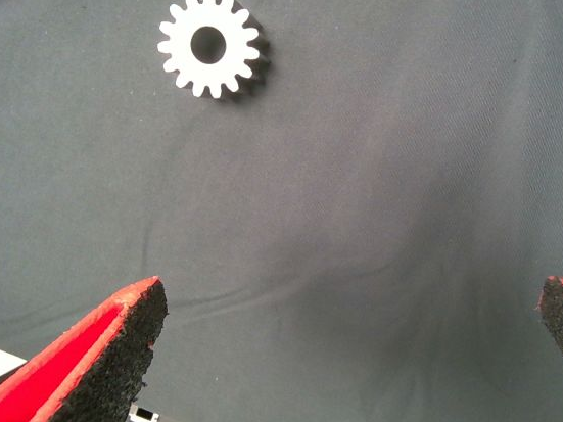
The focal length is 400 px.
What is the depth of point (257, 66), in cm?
17.8
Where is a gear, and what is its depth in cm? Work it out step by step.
Location: (210, 48)
Edge pixels: (170, 6), (242, 78)
Size in the image = sqrt((242 - 170)**2 + (78 - 6)**2) = 102 px
Real size ~ 4.0 cm
Distance = focal length * real size / size in the image = 400 * 4.0 / 102 = 15.7 cm
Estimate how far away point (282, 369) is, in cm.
21.4
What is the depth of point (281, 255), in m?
0.201
